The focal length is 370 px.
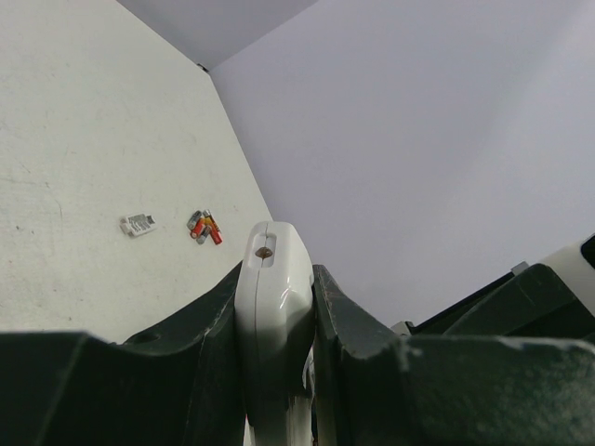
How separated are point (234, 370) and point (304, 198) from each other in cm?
77.2

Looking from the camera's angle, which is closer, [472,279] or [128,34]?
[128,34]

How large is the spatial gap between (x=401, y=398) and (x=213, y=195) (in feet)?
1.992

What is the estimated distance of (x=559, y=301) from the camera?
0.558 feet

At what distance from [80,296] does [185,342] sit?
27.6 centimetres

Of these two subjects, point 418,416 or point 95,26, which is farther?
point 95,26

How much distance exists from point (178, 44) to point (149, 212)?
54.6 centimetres

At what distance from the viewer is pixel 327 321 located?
0.284 ft

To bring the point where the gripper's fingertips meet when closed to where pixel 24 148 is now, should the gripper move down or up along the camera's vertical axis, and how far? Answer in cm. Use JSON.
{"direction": "up", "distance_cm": 8.5}

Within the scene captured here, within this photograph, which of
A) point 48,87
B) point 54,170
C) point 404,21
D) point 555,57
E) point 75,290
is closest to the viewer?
point 75,290

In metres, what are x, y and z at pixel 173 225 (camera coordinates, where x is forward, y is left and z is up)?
(0.466, 0.156, 0.002)

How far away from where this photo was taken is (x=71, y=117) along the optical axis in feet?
1.248

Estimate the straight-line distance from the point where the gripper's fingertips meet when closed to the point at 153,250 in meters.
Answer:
0.302

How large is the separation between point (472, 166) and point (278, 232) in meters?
0.755

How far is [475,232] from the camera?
0.756 metres

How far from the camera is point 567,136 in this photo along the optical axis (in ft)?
2.344

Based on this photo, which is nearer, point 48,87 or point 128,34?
point 48,87

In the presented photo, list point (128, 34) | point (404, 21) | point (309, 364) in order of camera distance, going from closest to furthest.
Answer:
1. point (309, 364)
2. point (128, 34)
3. point (404, 21)

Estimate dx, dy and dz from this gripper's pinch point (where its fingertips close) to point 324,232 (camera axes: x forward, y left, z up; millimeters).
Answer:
(696, -73, 4)

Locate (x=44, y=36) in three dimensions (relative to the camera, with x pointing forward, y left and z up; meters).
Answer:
(0.397, 0.276, 0.209)

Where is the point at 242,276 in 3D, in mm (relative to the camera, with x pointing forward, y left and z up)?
(102, 15, -14)

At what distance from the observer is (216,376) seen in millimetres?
77

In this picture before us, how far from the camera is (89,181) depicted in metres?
0.363

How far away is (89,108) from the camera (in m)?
0.415

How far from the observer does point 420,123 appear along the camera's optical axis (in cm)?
79.0

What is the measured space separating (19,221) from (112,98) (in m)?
0.251

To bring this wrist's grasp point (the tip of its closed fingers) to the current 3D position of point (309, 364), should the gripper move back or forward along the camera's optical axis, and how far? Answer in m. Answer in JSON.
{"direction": "back", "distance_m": 0.037}
